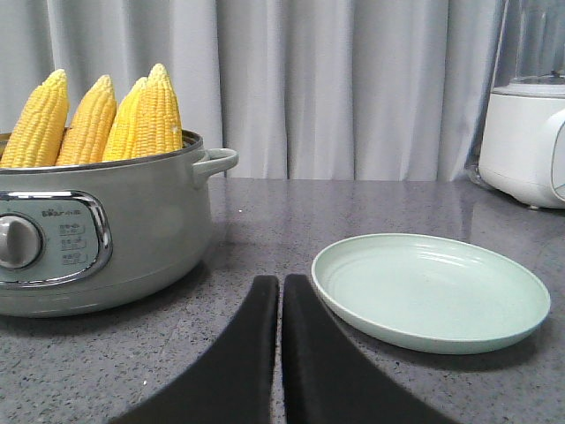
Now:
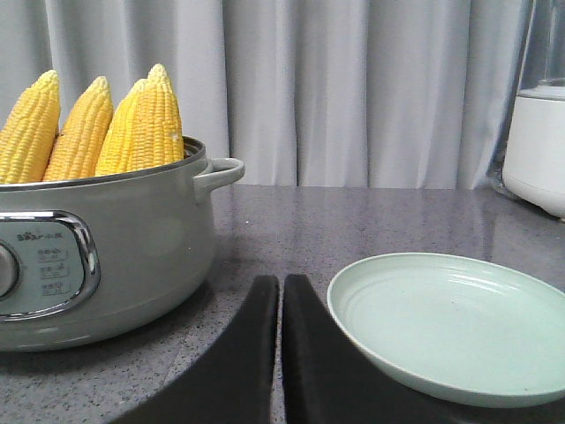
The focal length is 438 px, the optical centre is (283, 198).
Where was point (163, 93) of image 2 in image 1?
[164, 90]
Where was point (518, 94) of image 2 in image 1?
[492, 92]
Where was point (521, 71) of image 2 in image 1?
[494, 71]
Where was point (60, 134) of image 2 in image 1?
[69, 128]
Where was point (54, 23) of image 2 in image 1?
[56, 25]
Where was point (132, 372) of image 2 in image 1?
[141, 333]
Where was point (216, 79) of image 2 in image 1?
[210, 78]
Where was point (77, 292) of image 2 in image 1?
[92, 262]
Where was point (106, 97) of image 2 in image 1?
[110, 94]
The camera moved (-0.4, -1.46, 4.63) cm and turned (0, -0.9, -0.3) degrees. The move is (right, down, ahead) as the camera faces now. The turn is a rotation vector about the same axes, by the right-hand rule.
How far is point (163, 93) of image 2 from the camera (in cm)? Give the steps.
Same point in image 1: (164, 90)
Lens distortion: small
Without the rotation = (164, 90) rotated by (0, 0.9, 0.3) degrees = (172, 90)
Parallax in x = 172 - 163 = 9 px, too small to triangulate
Depth by eye ≈ 42.4 cm
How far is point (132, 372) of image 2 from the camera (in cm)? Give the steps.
Same point in image 1: (141, 333)
Lens distortion: small
Without the rotation = (141, 333) rotated by (0, 0.9, 0.3) degrees = (148, 332)
Parallax in y = 332 - 372 = -40 px
Pixels from centre = 332 - 198 = 134 px
Depth = (focal length · move down - pixels from centre · move ahead) / parallax = (438 · (-1.46) - 134 · 4.63) / (-40) = (-639.48 - 620.42) / (-40) = -1259.9 / (-40) = 31.5 cm
